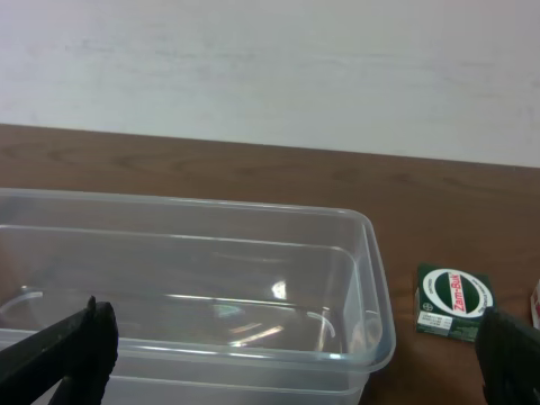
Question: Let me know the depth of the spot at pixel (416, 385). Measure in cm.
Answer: Around 25.2 centimetres.

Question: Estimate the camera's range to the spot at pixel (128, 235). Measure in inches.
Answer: Around 11.6 inches.

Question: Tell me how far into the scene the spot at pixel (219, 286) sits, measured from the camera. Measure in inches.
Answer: Around 12.4 inches.

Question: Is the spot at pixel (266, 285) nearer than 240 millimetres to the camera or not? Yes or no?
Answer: No.

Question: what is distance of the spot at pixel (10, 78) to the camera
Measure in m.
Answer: Around 0.653 metres.

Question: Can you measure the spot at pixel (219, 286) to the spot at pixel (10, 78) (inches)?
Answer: Around 23.5 inches.

